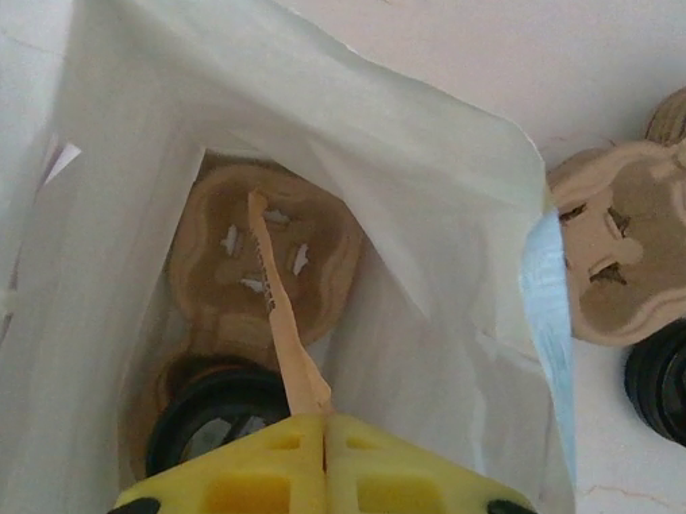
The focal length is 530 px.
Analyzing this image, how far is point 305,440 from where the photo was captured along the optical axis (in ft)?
0.26

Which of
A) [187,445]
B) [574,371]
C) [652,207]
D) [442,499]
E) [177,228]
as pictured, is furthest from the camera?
[574,371]

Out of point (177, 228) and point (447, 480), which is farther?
point (177, 228)

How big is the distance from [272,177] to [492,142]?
0.22 m

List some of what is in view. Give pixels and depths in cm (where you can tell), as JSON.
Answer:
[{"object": "takeout coffee", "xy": [218, 421], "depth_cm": 25.1}, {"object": "single carrier", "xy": [278, 242]}, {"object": "thin brown stick", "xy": [280, 293]}]

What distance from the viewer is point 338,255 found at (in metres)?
0.32

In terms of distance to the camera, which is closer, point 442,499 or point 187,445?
point 442,499

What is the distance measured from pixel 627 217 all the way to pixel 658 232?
0.02m

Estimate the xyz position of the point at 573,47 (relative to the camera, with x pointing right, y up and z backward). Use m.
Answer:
(0.164, 0.150, -0.384)

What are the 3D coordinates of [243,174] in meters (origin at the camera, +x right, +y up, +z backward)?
(-0.057, 0.048, -0.304)

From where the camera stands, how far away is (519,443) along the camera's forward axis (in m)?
0.13

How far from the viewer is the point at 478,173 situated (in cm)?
11.3

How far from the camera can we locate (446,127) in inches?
4.25

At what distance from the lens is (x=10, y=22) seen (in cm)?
8.9

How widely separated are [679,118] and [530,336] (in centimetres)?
27.7

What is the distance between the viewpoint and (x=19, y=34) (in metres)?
0.09

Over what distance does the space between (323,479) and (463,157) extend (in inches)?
2.82

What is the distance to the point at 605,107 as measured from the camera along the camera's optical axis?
39.1 cm
